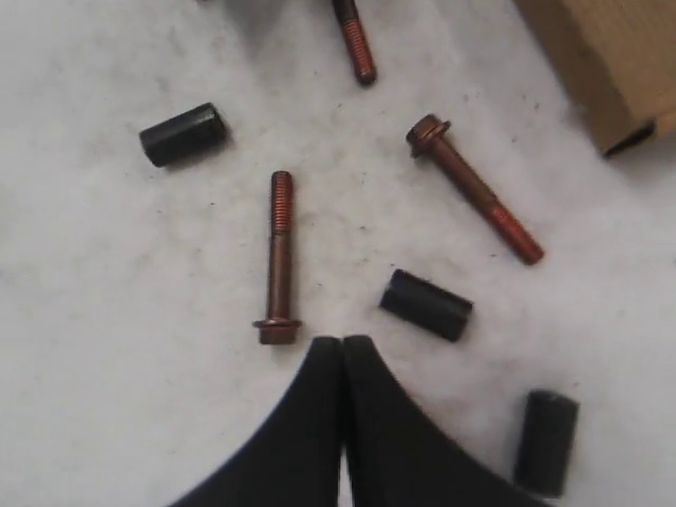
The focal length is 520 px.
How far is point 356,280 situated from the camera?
0.224 metres

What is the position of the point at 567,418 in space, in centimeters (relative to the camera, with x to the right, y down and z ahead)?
(8.5, 7.0, 19.4)

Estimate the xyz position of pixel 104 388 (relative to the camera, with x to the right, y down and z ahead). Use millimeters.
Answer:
(-103, 69, 228)

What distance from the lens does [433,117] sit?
0.216m

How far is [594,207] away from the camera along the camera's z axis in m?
0.217

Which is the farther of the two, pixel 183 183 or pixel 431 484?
pixel 183 183

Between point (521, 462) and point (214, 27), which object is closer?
point (521, 462)

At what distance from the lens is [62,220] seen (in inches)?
9.56

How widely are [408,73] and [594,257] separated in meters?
0.112

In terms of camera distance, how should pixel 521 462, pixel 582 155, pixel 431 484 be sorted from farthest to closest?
pixel 582 155
pixel 521 462
pixel 431 484

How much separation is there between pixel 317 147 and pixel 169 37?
0.093 meters

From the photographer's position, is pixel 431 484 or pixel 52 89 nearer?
pixel 431 484

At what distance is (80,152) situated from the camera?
24.7 centimetres

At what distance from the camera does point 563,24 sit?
0.197 meters

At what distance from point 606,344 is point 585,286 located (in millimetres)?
24

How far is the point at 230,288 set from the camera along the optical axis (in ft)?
0.752

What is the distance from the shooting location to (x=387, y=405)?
0.085m

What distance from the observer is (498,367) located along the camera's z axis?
0.213 metres

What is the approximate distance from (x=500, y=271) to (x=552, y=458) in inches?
2.85

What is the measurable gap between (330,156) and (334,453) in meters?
0.171

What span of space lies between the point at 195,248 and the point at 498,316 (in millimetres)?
135

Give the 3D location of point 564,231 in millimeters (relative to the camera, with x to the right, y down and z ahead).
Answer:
(95, 1, 217)

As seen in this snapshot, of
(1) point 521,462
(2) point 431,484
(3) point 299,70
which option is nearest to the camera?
(2) point 431,484
